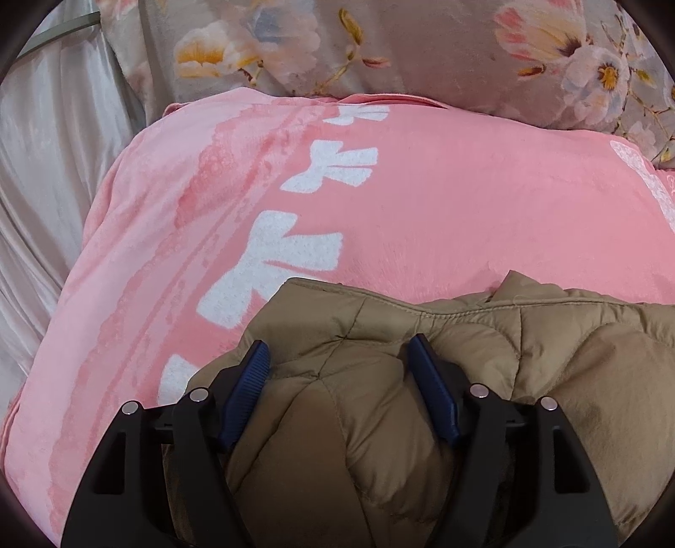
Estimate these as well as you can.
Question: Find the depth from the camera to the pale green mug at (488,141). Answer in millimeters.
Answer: pale green mug not visible

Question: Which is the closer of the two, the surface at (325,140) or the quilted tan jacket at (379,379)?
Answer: quilted tan jacket at (379,379)

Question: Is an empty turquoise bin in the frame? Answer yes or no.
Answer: no

